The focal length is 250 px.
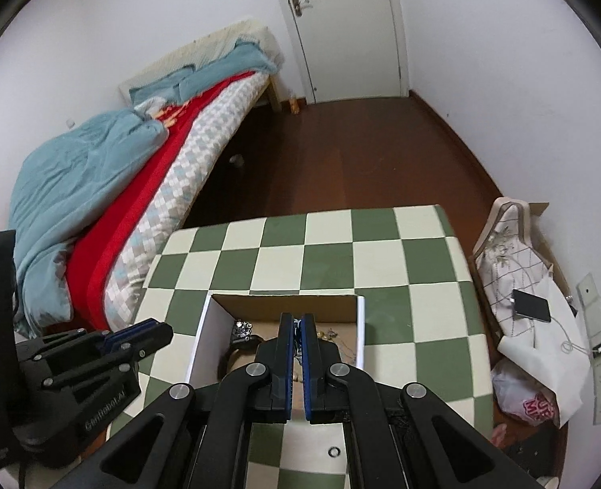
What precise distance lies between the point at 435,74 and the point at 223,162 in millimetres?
1558

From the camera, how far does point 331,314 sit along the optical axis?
274 mm

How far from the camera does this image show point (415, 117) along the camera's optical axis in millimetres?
1495

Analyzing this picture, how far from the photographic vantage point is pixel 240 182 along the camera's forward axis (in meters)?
1.335

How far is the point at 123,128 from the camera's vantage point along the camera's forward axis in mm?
658

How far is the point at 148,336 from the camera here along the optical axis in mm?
146

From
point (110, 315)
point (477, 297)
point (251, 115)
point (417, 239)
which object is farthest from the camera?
point (251, 115)

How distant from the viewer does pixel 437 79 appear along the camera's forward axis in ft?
3.743

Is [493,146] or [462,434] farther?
[493,146]

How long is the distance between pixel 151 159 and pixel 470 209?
4.179 ft

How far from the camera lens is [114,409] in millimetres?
74

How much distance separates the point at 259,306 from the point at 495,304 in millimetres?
606

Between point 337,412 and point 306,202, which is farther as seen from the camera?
point 306,202

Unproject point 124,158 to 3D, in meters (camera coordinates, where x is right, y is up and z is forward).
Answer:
(-0.555, 0.281, 0.602)

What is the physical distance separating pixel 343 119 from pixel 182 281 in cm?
165.1

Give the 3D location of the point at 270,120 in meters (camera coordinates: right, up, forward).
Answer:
(-0.242, 1.026, 1.851)

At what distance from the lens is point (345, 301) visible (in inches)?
9.72

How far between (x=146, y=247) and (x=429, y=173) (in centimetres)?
121.9

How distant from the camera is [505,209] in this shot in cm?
47.9

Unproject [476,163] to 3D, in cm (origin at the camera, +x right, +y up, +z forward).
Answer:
(90.2, 42.7, 97.7)

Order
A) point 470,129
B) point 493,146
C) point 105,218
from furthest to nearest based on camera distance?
point 470,129 > point 493,146 > point 105,218

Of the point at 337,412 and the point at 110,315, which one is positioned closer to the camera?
the point at 337,412

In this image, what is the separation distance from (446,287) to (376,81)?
2070 mm
